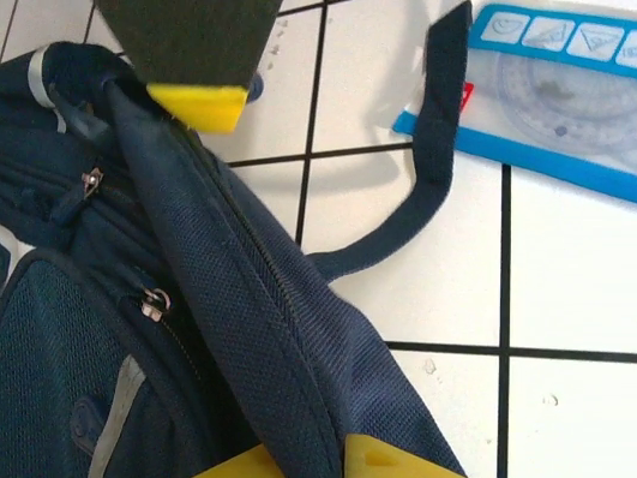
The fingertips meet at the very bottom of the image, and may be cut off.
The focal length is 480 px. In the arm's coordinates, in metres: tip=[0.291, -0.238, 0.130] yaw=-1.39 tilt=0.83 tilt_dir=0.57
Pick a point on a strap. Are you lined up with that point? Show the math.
Strap: at (436, 129)
Spot straight below the gripper: (426, 449)
Error right in the image ≈ 0.015 m
Error up in the image ≈ 0.146 m
Image right, in the arm's axes = (cos(yaw), sin(yaw)) = (cos(-1.39), sin(-1.39)) = (0.180, -0.984)
Image up, in the arm's axes = (-sin(yaw), cos(yaw)) = (0.984, 0.180)
Move = error right · image right + error up · image up = 0.015 · (0.180, -0.984) + 0.146 · (0.984, 0.180) = (0.146, 0.012) m
Target = tip + move = (0.291, -0.238) + (0.146, 0.012) = (0.437, -0.226) m
Distance to move = √(0.146² + 0.012²) = 0.146 m
Lined up (within 0.02 m)? 0.146 ≥ 0.02, so no
